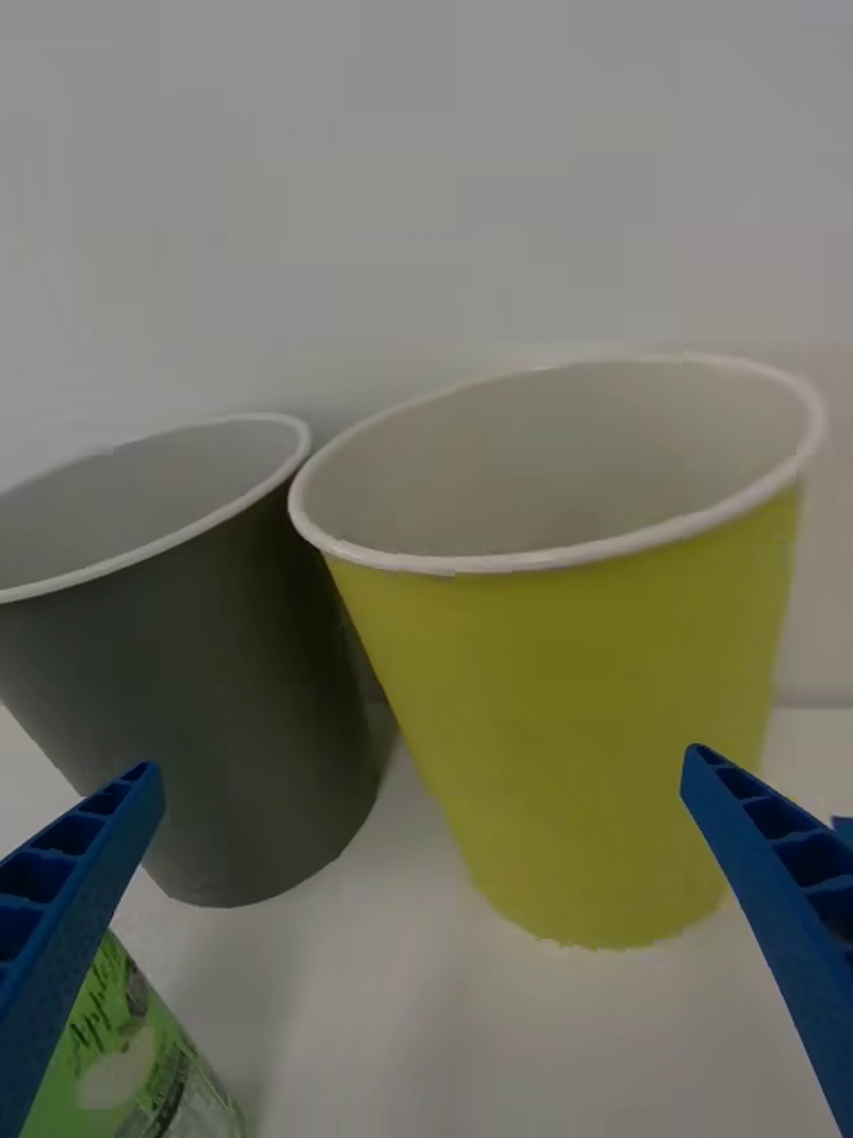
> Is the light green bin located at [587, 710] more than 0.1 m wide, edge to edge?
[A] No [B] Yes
B
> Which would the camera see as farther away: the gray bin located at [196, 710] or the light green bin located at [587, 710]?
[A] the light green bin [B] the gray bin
B
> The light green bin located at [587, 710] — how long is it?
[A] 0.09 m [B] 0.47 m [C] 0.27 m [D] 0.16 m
C
